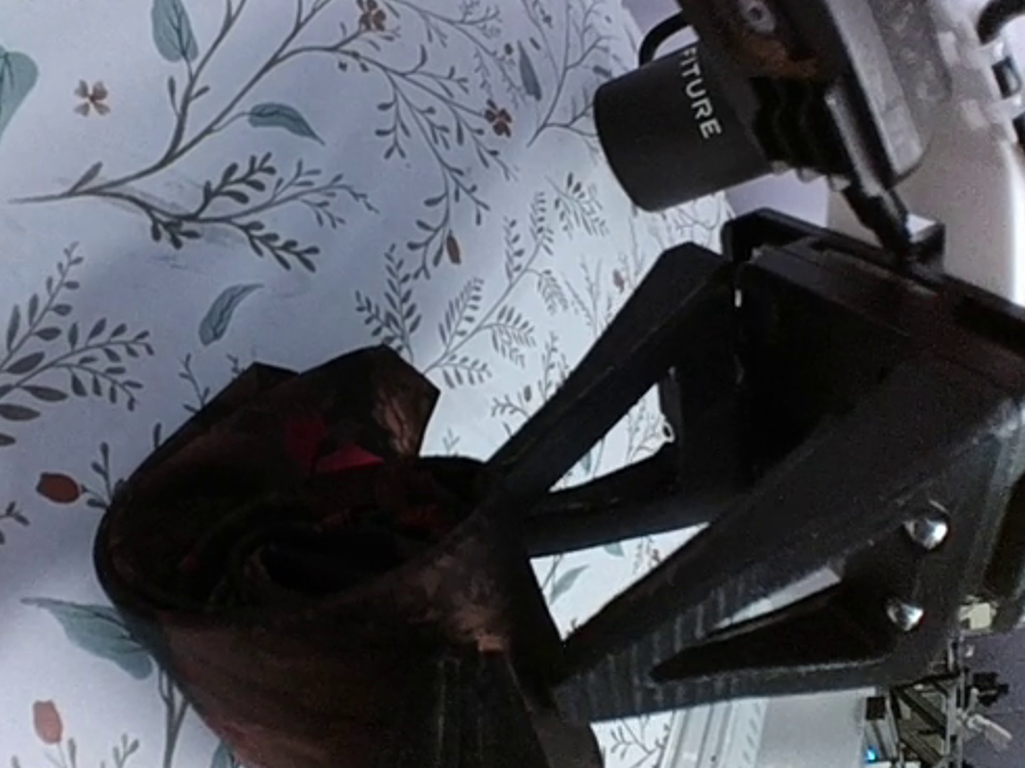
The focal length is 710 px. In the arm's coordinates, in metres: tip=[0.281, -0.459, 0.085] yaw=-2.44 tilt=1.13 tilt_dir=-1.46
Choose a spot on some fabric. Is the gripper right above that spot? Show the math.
Fabric: pixel (176, 107)
Spot straight below the gripper: (191, 640)
Error right in the picture: about -0.025 m
Error up in the picture: about 0.131 m
Picture right, in the arm's axes = (cos(yaw), sin(yaw)) = (cos(-2.44), sin(-2.44)) = (-0.764, -0.645)
Picture up, in the arm's axes = (-sin(yaw), cos(yaw)) = (0.645, -0.764)
Move = error right * picture right + error up * picture up = -0.025 * (-0.764, -0.645) + 0.131 * (0.645, -0.764) = (0.104, -0.084) m
Target = tip + move = (0.281, -0.459) + (0.104, -0.084) = (0.385, -0.543) m
Distance to move = sqrt(0.104^2 + (-0.084)^2) = 0.134 m
Lined up (within 0.02 m)? 0.134 >= 0.02, so no
